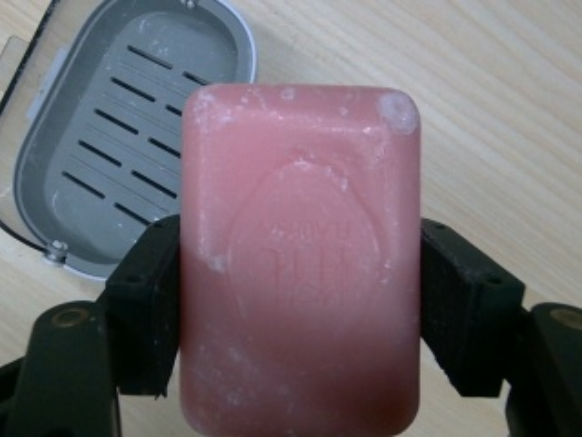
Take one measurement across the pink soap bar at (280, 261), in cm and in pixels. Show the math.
Physical size ≈ 4.8 cm
Opposite edges: (182, 261), (419, 261)
Size in pixels = 419 - 182 = 237 px
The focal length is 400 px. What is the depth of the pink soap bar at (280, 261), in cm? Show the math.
Depth = focal length × physical size / size in pixels = 400 × 4.8 / 237 = 8.1 cm
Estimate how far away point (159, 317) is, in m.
0.071
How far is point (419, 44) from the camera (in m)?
0.214
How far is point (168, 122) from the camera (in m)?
0.176
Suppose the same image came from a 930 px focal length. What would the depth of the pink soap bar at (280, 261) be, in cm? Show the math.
Depth = focal length × physical size / size in pixels = 930 × 4.8 / 237 = 18.8 cm
